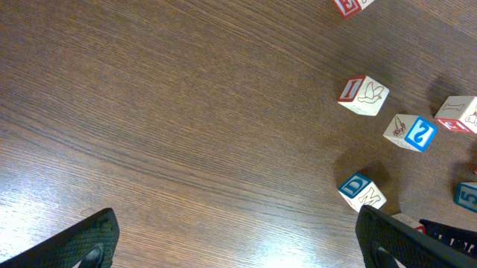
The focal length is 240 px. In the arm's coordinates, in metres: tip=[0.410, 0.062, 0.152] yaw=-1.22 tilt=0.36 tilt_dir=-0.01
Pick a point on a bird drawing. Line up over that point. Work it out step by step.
Bird drawing: pixel (373, 92)
Spot straight below the gripper: (217, 148)
Offset right in the picture: about 0.152 m
Offset up in the picture: about 0.060 m
Picture right, in the arm's axes = (cos(yaw), sin(yaw)) = (cos(-1.22), sin(-1.22)) = (0.344, -0.939)
Picture up, in the arm's axes = (-sin(yaw), cos(yaw)) = (0.939, 0.344)
Move = offset right * picture right + offset up * picture up = 0.152 * (0.344, -0.939) + 0.060 * (0.939, 0.344) = (0.109, -0.122) m
Target = tip + move = (0.410, 0.062) + (0.109, -0.122) = (0.519, -0.060) m
Length of the move = sqrt(0.109^2 + (-0.122)^2) = 0.164 m
Lined up before moving (within 0.02 m)? 0.164 >= 0.02, so no
